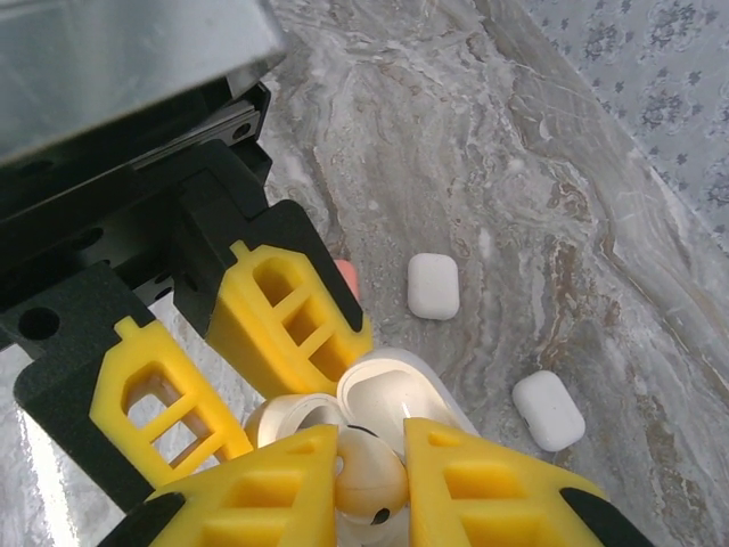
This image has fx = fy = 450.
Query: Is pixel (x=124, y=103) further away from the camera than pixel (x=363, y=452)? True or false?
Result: false
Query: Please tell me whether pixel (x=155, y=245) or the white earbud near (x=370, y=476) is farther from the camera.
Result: Of pixel (x=155, y=245) and the white earbud near (x=370, y=476), the camera is farther from pixel (x=155, y=245).
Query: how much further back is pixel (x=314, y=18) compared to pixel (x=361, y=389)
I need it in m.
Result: The front-to-back separation from pixel (x=361, y=389) back to pixel (x=314, y=18) is 0.424 meters.
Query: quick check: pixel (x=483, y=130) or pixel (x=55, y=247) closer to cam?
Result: Between pixel (x=483, y=130) and pixel (x=55, y=247), the one more in the foreground is pixel (x=55, y=247).
